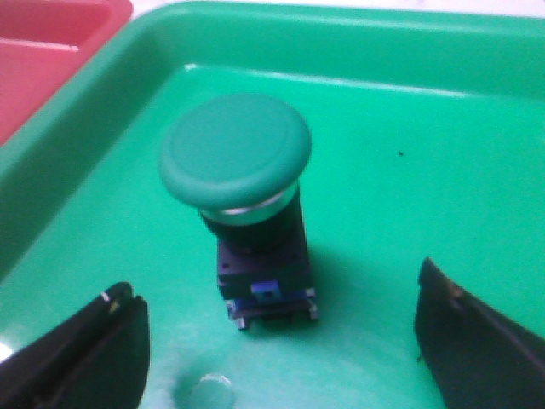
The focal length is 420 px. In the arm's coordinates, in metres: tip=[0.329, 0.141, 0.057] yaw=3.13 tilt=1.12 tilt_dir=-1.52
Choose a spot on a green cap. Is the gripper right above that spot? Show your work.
Green cap: pixel (239, 149)
Spot straight below the gripper: (294, 360)
Gap right in the image ~ -0.004 m
Gap up in the image ~ 0.021 m
Image right, in the arm's axes = (cos(yaw), sin(yaw)) = (cos(3.13), sin(3.13)) = (-1.000, 0.012)
Image up, in the arm's axes = (-sin(yaw), cos(yaw)) = (-0.012, -1.000)
Move = gap right * image right + gap up * image up = -0.004 * (-1.000, 0.012) + 0.021 * (-0.012, -1.000) = (0.004, -0.021) m
Target = tip + move = (0.329, 0.141) + (0.004, -0.021) = (0.333, 0.120) m
Length of the move = sqrt(0.004**2 + (-0.021)**2) = 0.021 m
Lined up (within 0.02 m)? 0.021 >= 0.02, so no
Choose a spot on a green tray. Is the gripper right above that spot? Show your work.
Green tray: pixel (422, 106)
Spot straight below the gripper: (294, 360)
Gap right in the image ~ 0.071 m
Gap up in the image ~ 0.119 m
Image right, in the arm's axes = (cos(yaw), sin(yaw)) = (cos(3.13), sin(3.13)) = (-1.000, 0.012)
Image up, in the arm's axes = (-sin(yaw), cos(yaw)) = (-0.012, -1.000)
Move = gap right * image right + gap up * image up = 0.071 * (-1.000, 0.012) + 0.119 * (-0.012, -1.000) = (-0.072, -0.118) m
Target = tip + move = (0.329, 0.141) + (-0.072, -0.118) = (0.257, 0.023) m
Length of the move = sqrt((-0.072)**2 + (-0.118)**2) = 0.138 m
Lined up (within 0.02 m)? 0.138 >= 0.02, so no
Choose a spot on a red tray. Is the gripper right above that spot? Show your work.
Red tray: pixel (49, 37)
Spot straight below the gripper: (294, 360)
Gap right in the image ~ -0.164 m
Gap up in the image ~ 0.236 m
Image right, in the arm's axes = (cos(yaw), sin(yaw)) = (cos(3.13), sin(3.13)) = (-1.000, 0.012)
Image up, in the arm's axes = (-sin(yaw), cos(yaw)) = (-0.012, -1.000)
Move = gap right * image right + gap up * image up = -0.164 * (-1.000, 0.012) + 0.236 * (-0.012, -1.000) = (0.161, -0.238) m
Target = tip + move = (0.329, 0.141) + (0.161, -0.238) = (0.490, -0.097) m
Length of the move = sqrt(0.161**2 + (-0.238)**2) = 0.287 m
Lined up (within 0.02 m)? 0.287 >= 0.02, so no
